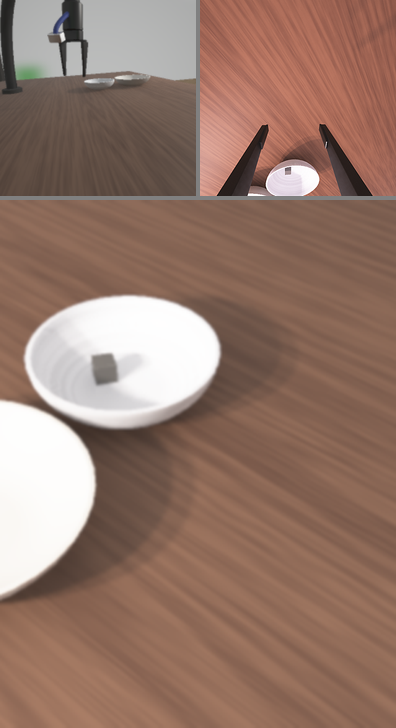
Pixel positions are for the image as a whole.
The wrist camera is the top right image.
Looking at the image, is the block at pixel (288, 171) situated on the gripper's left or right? Left
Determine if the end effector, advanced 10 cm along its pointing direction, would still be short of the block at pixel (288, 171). No
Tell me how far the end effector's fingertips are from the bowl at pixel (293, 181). Approx. 27 cm
